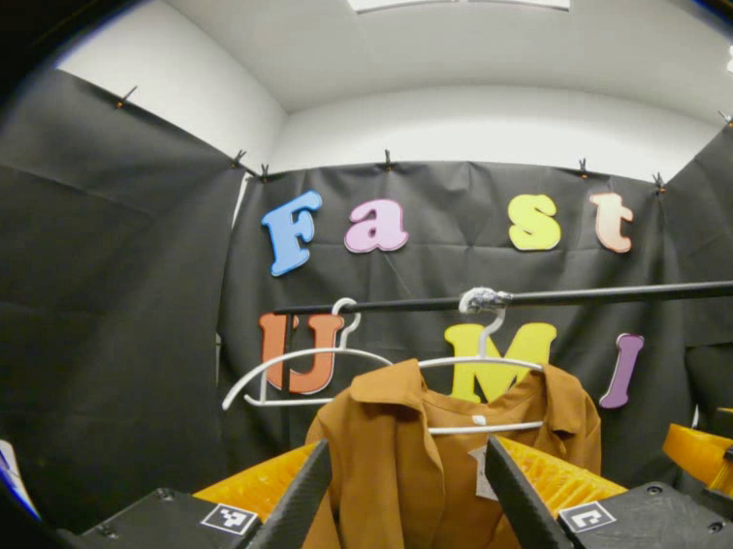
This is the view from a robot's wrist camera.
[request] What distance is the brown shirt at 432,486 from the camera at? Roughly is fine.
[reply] 23 cm or so.
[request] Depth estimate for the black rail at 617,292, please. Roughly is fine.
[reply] The camera is 22 cm from the black rail at 617,292.
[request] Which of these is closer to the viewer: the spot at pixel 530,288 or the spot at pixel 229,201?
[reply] The closer one is the spot at pixel 530,288.
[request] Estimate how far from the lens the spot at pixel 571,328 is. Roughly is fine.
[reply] Looks like 65 cm.
